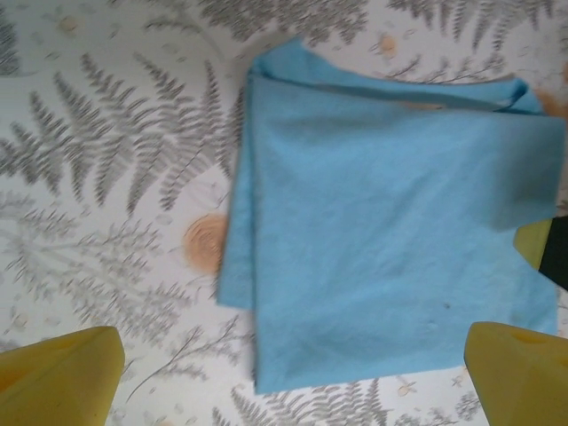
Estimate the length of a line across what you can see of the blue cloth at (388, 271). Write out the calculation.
Actual span ≈ 21.8 cm
Edges: (384, 374), (396, 82)
Span in the image = √((396 − 384)² + (374 − 82)²) = 292 px
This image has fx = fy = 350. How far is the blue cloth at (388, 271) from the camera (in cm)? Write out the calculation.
Depth = focal length × actual span ÷ span in the image = 350 × 21.8 ÷ 292 = 26.1 cm
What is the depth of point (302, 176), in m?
0.24
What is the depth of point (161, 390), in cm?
22.6
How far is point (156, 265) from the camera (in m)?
0.22
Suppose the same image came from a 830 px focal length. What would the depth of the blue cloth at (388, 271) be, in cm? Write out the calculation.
Depth = focal length × actual span ÷ span in the image = 830 × 21.8 ÷ 292 = 62.0 cm
